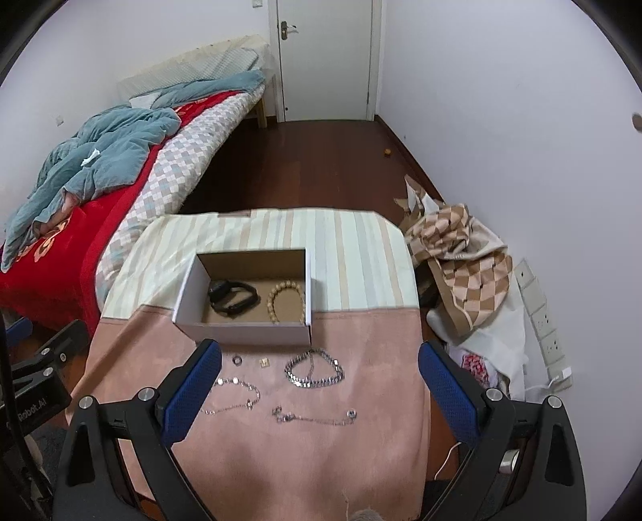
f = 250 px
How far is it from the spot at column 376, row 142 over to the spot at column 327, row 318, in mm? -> 1780
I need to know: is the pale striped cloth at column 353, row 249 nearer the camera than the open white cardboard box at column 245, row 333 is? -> No.
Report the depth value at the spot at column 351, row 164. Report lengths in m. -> 1.486
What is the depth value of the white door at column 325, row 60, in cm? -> 154.5
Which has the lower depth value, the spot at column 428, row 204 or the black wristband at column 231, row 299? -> black wristband at column 231, row 299
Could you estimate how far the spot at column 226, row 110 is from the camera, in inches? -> 40.3
